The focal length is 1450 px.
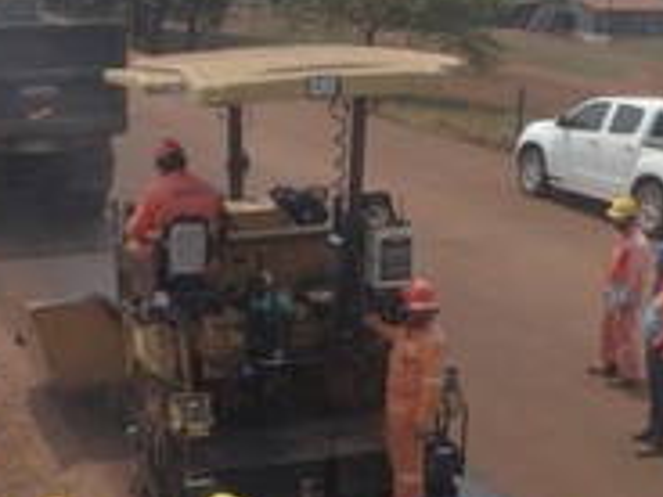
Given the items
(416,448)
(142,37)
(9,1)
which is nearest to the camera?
(416,448)

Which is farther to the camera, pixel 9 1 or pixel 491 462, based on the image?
pixel 9 1

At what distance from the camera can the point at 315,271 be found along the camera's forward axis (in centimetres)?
932

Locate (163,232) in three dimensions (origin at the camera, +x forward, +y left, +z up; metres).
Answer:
(8.78, 1.02, 0.10)

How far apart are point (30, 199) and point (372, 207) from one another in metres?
9.55

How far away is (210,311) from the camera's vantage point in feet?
28.7

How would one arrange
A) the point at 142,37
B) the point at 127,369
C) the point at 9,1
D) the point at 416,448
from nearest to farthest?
the point at 416,448 → the point at 127,369 → the point at 9,1 → the point at 142,37

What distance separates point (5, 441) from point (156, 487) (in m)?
2.20

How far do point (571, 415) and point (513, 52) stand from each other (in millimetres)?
38730

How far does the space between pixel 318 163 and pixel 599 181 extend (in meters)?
4.85

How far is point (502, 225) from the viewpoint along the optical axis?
1860 centimetres

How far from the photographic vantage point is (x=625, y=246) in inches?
479

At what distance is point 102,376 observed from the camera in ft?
34.1

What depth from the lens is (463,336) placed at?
13.7 meters

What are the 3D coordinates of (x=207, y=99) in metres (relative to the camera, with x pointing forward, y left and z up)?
(8.43, 0.72, 0.86)

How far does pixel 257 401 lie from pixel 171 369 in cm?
69

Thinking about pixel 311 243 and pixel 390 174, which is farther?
pixel 390 174

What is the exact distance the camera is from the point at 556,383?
40.6 ft

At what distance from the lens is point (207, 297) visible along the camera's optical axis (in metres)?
8.86

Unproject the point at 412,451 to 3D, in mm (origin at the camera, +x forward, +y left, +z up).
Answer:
(8446, -467, -1185)

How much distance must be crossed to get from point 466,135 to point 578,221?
704 centimetres

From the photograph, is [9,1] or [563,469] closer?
[563,469]

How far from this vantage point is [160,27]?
40.3 m
